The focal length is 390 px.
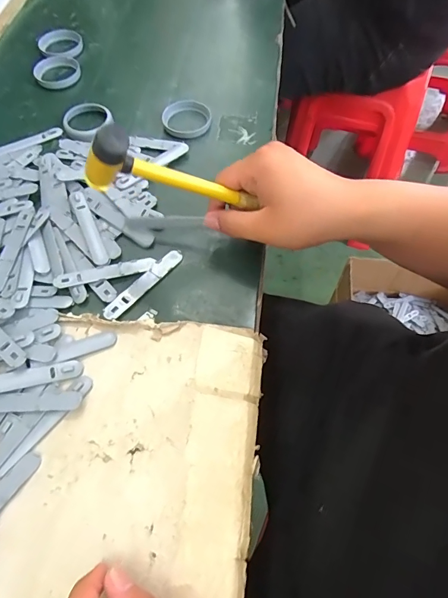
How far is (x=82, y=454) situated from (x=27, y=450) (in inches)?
1.69

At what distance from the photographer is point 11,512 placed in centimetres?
28.0

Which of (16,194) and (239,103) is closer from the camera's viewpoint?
(16,194)

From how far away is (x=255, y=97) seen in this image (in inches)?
19.91

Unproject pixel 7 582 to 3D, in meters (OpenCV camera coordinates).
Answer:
(-0.145, 0.189, 0.262)

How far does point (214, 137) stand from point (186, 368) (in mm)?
290

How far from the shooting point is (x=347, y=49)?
30.81 inches

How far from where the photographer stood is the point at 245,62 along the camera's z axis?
54.3 centimetres

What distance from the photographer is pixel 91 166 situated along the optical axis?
0.30 m

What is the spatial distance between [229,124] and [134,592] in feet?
1.53

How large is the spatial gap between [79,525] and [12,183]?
342mm

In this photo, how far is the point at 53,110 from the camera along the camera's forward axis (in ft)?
1.65

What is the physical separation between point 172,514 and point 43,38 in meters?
0.63

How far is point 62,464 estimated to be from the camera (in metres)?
0.29

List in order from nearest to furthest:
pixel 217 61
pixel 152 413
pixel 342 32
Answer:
pixel 152 413, pixel 217 61, pixel 342 32

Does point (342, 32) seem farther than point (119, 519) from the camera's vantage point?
Yes

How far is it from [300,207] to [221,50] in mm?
371

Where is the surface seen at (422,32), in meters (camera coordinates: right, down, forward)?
(0.390, -0.523, 0.771)

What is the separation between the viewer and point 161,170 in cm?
31.6

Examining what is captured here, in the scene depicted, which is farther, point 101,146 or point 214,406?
point 214,406

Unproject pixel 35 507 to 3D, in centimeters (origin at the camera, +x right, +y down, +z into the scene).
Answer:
(-13.5, 15.0, 28.2)

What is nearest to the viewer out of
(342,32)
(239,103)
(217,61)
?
(239,103)

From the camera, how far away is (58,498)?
28.5 cm
